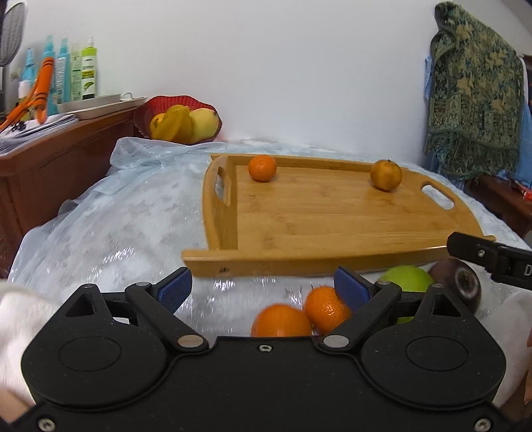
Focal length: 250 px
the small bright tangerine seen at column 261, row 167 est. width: 0.038 m
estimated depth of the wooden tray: 0.280 m
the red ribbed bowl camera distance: 0.560 m
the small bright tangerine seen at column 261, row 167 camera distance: 0.337 m
